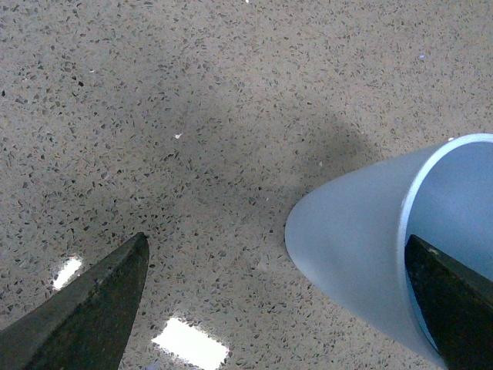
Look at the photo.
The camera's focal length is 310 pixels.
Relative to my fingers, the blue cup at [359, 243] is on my right.
